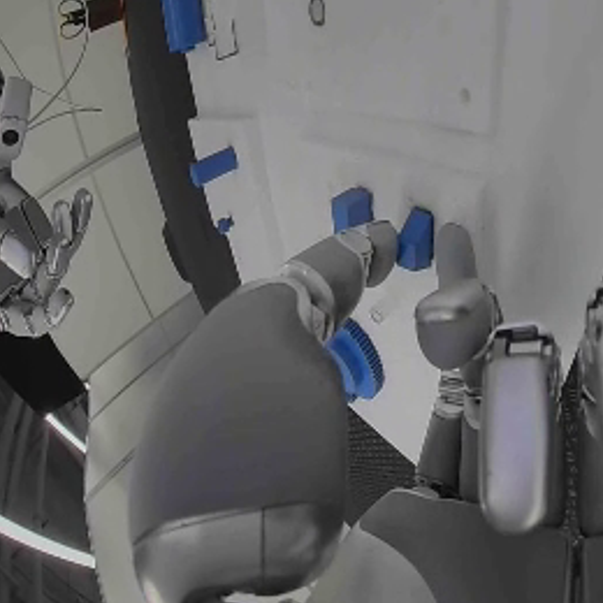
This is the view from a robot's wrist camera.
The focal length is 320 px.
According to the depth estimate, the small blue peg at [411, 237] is 12.1 cm from the camera.
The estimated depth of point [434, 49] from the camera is 9.1 cm.
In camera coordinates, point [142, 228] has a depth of 219.9 cm.
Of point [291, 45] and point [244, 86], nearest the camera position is point [291, 45].
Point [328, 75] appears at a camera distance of 14.1 cm.
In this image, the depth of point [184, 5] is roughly 22.6 cm.
